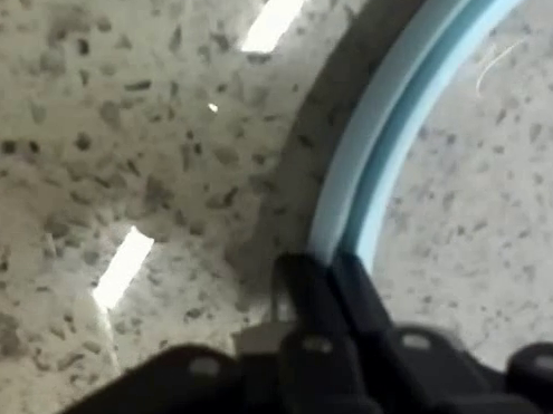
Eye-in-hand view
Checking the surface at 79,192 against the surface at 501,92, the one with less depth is the surface at 79,192.
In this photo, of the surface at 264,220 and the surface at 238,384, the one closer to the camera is the surface at 238,384.
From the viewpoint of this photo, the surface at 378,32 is 17 centimetres away.
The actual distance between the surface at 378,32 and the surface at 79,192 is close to 7 centimetres.
